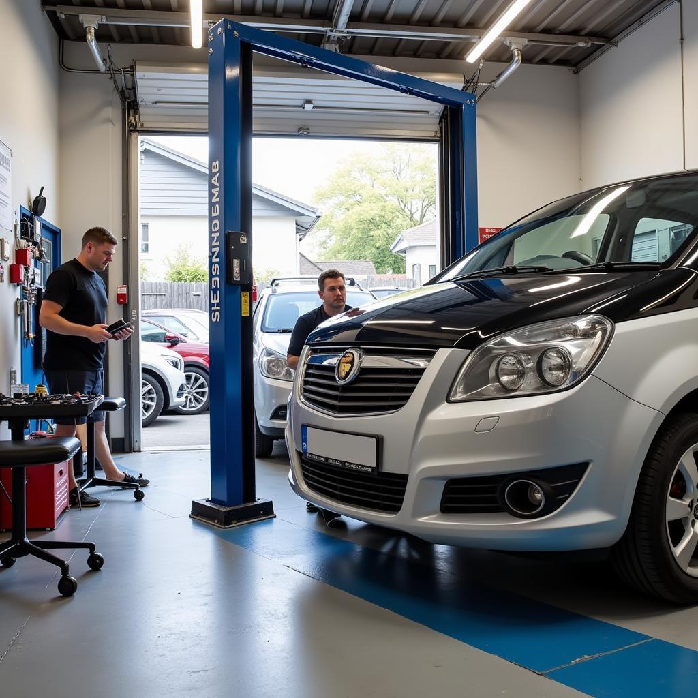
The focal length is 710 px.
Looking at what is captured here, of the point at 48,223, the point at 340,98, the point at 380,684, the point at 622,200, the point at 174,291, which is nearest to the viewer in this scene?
the point at 380,684

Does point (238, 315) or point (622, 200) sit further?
point (238, 315)

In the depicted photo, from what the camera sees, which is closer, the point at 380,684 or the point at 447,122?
the point at 380,684

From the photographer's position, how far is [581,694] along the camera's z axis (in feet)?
5.80

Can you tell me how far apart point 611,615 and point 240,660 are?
3.88ft

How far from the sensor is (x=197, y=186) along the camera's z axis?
19016 mm

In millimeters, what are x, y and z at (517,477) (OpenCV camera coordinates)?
(502, 382, 2098)

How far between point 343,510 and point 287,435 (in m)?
0.55

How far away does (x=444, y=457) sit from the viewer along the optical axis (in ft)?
7.05

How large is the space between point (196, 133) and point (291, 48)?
296cm

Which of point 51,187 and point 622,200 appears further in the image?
point 51,187

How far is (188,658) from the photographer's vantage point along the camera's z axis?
80.4 inches

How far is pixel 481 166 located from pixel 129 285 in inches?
145

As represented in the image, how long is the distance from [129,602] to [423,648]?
1096mm

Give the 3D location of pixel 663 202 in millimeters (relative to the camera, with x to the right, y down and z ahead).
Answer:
(1291, -600, 2896)

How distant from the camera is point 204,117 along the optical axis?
6.66m

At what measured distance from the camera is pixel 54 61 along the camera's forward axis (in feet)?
19.9

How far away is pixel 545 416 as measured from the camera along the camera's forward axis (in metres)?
2.04

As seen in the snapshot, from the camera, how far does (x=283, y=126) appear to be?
6.98 meters

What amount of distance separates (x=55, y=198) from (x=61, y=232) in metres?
0.32

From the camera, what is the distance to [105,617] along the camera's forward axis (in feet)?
7.80

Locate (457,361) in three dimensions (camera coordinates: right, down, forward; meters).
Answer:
(0.34, 0.04, 2.20)

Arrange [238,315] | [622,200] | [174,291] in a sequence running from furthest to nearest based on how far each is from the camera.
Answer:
[174,291] > [238,315] > [622,200]
